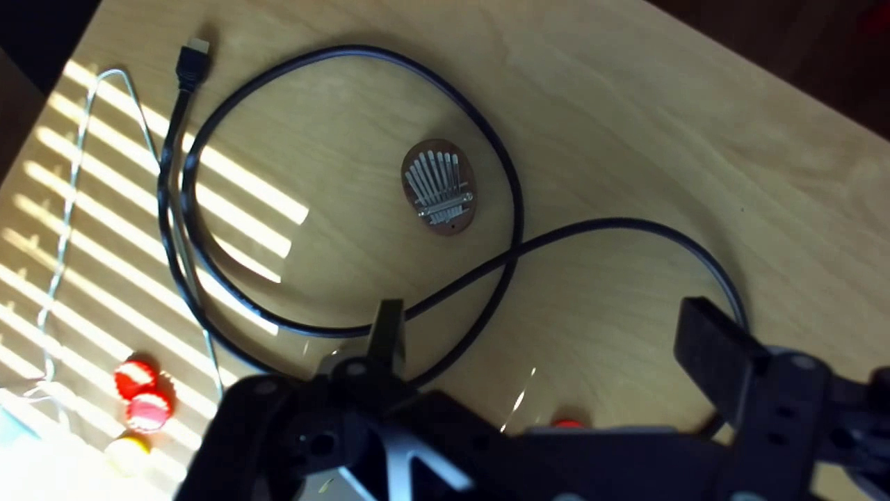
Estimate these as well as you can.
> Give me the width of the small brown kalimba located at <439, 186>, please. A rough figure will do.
roughly 5 cm
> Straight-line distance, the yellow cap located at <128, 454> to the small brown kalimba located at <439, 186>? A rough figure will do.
roughly 32 cm
